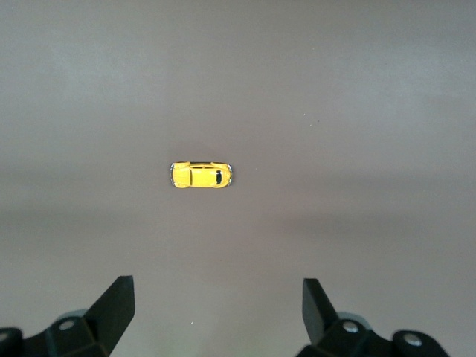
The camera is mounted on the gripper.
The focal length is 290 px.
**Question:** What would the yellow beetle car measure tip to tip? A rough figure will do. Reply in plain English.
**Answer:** I'd put the yellow beetle car at 11 centimeters.

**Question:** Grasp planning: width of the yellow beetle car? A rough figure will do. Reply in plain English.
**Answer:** 4 centimeters wide.

